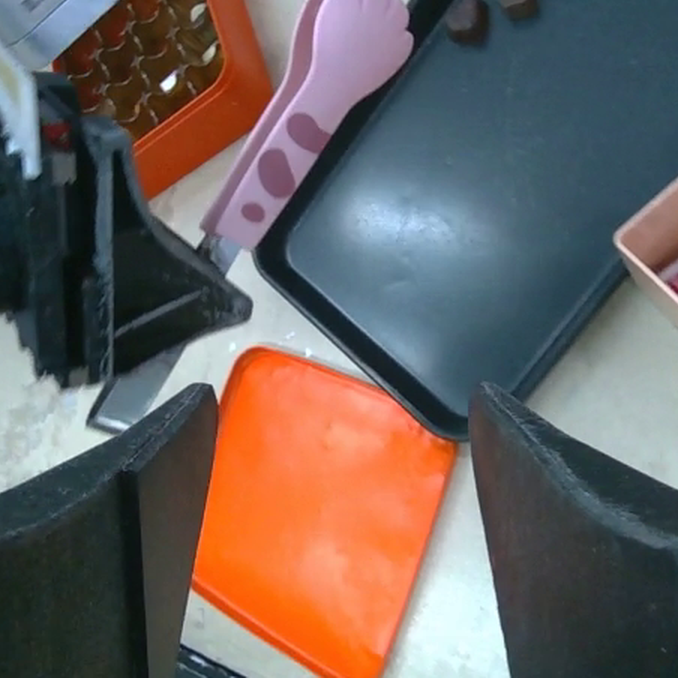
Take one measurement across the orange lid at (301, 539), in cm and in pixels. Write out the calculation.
True size ≈ 19.1 cm
Edge pixels: (267, 641), (355, 378)
Size in pixels = sqrt((355 - 267)^2 + (641 - 378)^2) = 277 px
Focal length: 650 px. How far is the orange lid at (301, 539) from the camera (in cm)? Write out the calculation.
Depth = focal length * true size / size in pixels = 650 * 19.1 / 277 = 44.8 cm
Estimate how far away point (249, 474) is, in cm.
47.9
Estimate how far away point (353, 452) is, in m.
0.44
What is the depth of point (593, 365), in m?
0.38
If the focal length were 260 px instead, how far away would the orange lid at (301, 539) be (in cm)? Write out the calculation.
Depth = focal length * true size / size in pixels = 260 * 19.1 / 277 = 17.9 cm
